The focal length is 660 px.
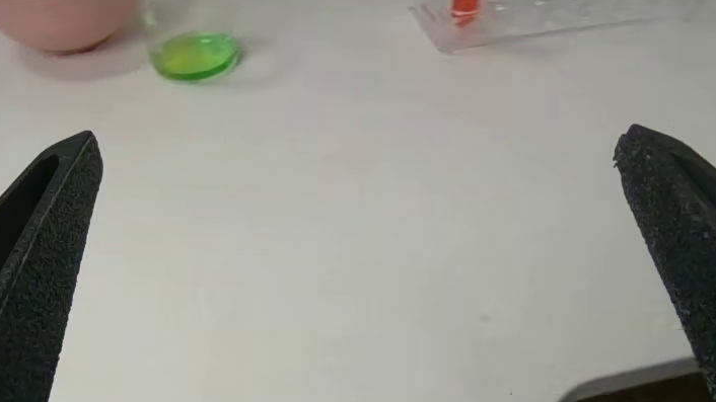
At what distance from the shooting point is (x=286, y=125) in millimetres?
491

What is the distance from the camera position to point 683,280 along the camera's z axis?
10.4 cm

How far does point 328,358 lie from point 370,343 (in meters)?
0.025

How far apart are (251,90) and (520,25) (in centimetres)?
25.1

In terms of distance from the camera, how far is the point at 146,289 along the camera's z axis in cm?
38.0

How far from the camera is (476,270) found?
395 millimetres

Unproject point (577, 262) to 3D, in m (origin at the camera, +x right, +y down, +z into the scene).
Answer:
(0.130, 0.036, 0.402)

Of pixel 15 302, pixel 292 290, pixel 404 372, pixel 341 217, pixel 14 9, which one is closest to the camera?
pixel 15 302

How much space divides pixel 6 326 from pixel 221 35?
50.6 centimetres

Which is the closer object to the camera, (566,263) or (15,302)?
(15,302)

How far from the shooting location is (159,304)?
37.2 cm

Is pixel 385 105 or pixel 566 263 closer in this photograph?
pixel 566 263

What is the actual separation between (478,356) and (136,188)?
0.249 meters

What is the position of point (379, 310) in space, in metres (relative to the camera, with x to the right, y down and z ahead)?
(0.011, 0.061, 0.373)

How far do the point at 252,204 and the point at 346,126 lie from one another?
0.341 feet

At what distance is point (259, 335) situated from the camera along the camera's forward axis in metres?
0.359

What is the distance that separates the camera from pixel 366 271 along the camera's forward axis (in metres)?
0.393

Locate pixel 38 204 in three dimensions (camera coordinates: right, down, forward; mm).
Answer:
(-49, 0, 97)

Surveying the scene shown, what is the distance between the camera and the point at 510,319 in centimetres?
37.1

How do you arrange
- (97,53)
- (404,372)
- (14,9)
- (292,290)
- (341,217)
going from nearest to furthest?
1. (404,372)
2. (292,290)
3. (341,217)
4. (14,9)
5. (97,53)

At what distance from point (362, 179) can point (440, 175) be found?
54mm

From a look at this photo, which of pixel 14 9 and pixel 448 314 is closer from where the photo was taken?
pixel 448 314

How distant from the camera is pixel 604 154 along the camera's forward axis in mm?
472
